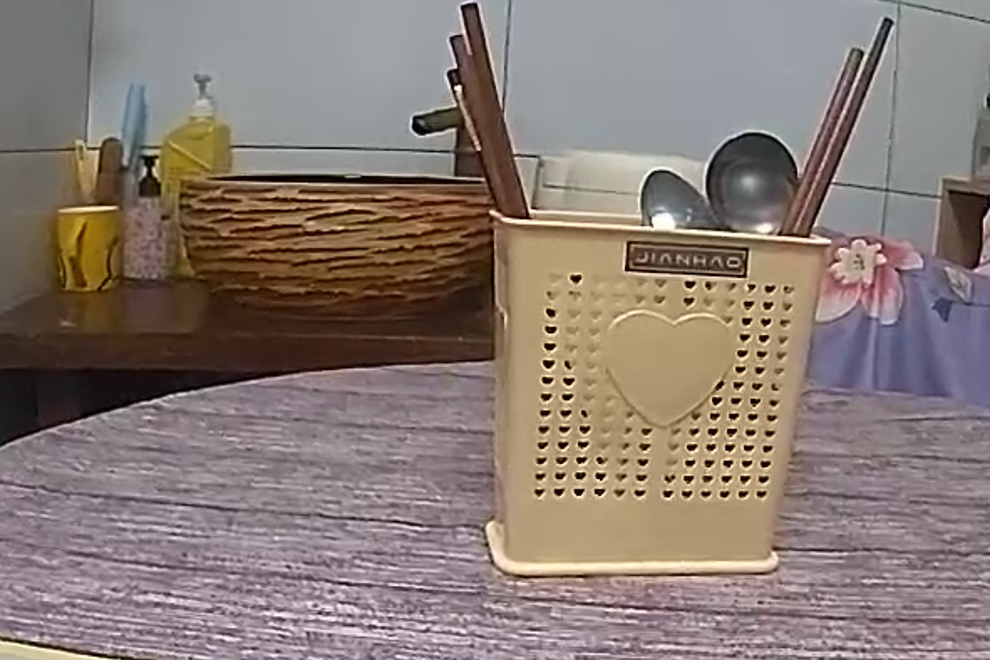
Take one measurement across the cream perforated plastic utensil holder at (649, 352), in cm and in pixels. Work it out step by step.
Real size ≈ 13.5 cm
Edge pixels: (496, 393), (799, 402)
Size in pixels = sqrt((799 - 496)^2 + (402 - 393)^2) = 303 px
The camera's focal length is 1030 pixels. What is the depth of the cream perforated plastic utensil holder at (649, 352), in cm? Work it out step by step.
Depth = focal length * real size / size in pixels = 1030 * 13.5 / 303 = 45.9 cm
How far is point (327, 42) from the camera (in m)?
1.343
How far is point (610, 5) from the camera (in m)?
1.364
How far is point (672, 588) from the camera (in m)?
0.445
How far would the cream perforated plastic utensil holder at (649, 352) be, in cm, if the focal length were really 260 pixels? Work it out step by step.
Depth = focal length * real size / size in pixels = 260 * 13.5 / 303 = 11.6 cm
